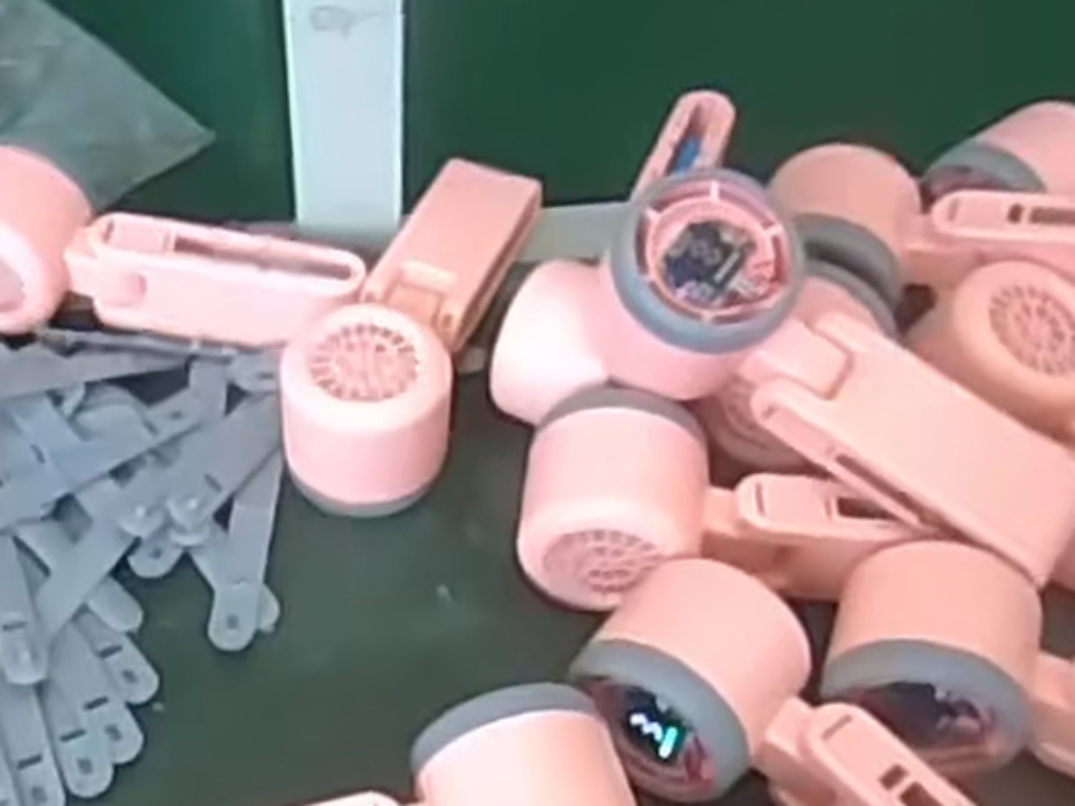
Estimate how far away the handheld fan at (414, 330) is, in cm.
55.4
